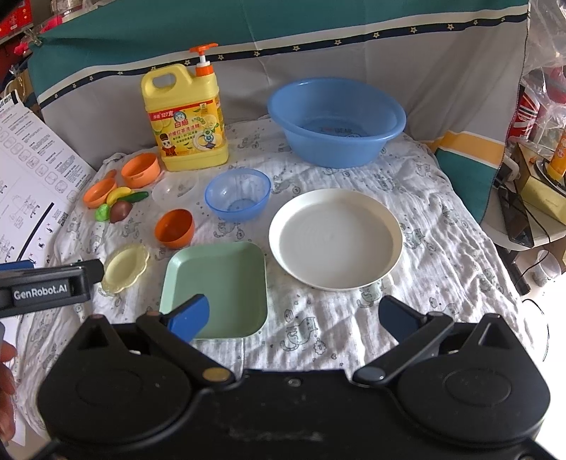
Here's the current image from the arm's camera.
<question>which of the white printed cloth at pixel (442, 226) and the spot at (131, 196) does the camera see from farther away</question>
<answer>the spot at (131, 196)</answer>
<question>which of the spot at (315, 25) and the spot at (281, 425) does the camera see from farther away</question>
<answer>the spot at (315, 25)</answer>
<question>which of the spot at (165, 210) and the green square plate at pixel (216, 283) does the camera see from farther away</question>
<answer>the spot at (165, 210)</answer>
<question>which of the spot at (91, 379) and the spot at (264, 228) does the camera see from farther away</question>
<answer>the spot at (264, 228)</answer>
